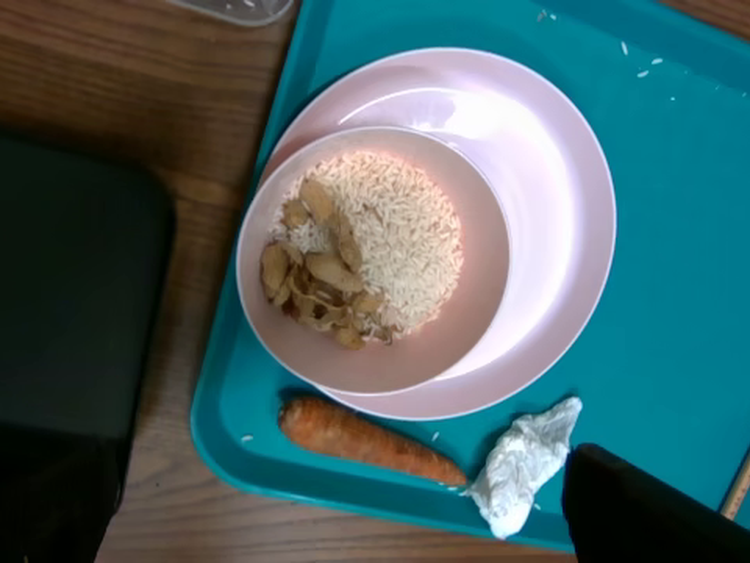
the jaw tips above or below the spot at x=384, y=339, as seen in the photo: below
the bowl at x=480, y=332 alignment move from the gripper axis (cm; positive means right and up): 6.4, -5.1
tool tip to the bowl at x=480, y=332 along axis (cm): 13.0
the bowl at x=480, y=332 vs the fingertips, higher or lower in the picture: higher
